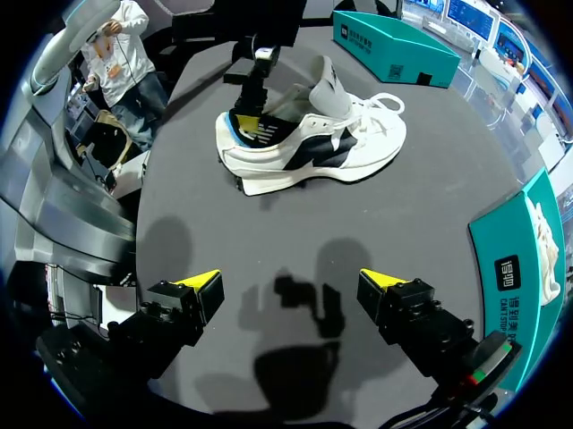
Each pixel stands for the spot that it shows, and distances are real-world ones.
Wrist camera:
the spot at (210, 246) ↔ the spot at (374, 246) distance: 23.8 cm.
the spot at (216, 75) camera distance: 47.2 cm.
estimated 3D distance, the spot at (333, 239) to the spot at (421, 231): 14.1 cm.
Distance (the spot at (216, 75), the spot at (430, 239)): 69.7 cm.
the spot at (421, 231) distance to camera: 23.5 cm.
